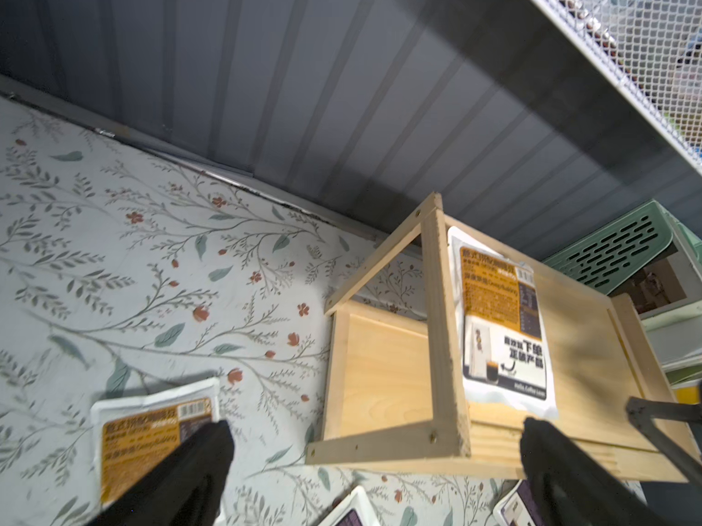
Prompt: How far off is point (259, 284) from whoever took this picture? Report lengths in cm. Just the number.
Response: 39.4

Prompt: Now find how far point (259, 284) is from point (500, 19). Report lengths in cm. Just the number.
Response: 37.8

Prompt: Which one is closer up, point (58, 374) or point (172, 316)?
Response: point (58, 374)

